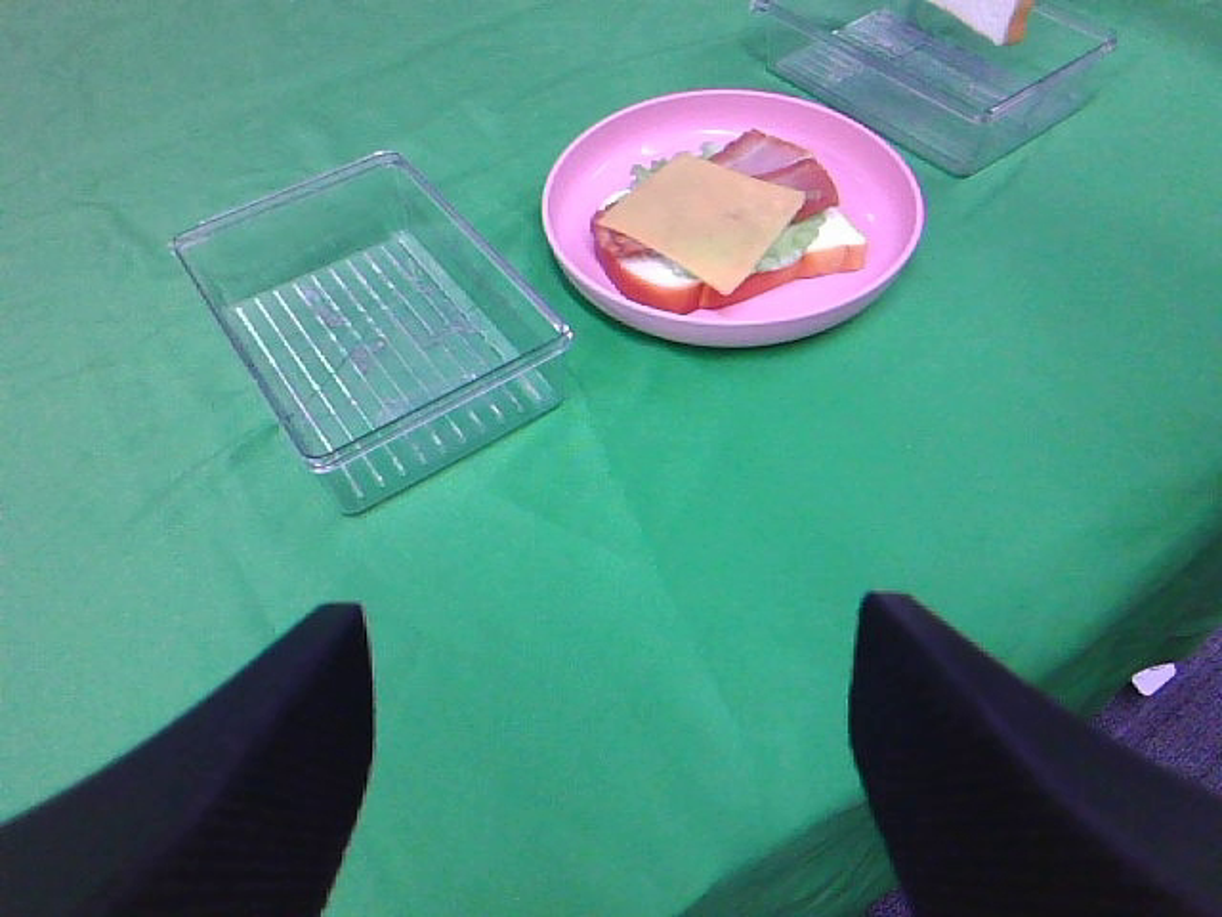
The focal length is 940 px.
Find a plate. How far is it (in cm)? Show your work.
Position in the image: (875, 182)
Opposite edges: (543, 218), (923, 218)
Size in pixels = 923 - 543 = 380 px
True size ≈ 20.7 cm
Depth = focal length * true size / size in pixels = 940 * 20.7 / 380 = 51.2 cm
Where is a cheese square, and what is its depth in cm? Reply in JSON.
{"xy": [697, 211], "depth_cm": 51.7}
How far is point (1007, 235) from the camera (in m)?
0.543
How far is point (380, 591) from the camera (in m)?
0.408
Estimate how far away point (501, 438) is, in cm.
46.0
